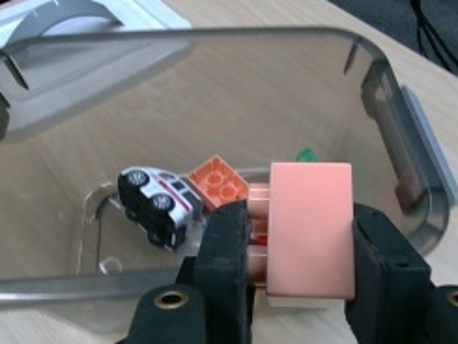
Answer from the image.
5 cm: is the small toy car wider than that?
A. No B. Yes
B.
